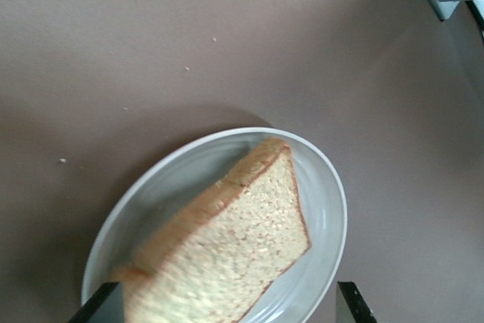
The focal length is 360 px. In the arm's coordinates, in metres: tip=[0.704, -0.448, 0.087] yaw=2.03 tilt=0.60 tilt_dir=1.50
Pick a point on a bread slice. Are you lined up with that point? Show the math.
Bread slice: pixel (197, 276)
Where the gripper would land if lowered vertically: (198, 246)
Gap right in the image ≈ -0.002 m
Gap up in the image ≈ -0.018 m
Image right, in the arm's axes = (cos(yaw), sin(yaw)) = (cos(2.03), sin(2.03)) = (-0.443, 0.896)
Image up, in the arm's axes = (-sin(yaw), cos(yaw)) = (-0.896, -0.443)
Move = gap right × image right + gap up × image up = -0.002 × (-0.443, 0.896) + (-0.018) × (-0.896, -0.443) = (0.017, 0.006) m
Goal = tip + move = (0.704, -0.448) + (0.017, 0.006) = (0.721, -0.442) m
Distance to move = √(0.017² + 0.006²) = 0.018 m
Lined up (within 0.02 m)? 0.018 < 0.02, so yes
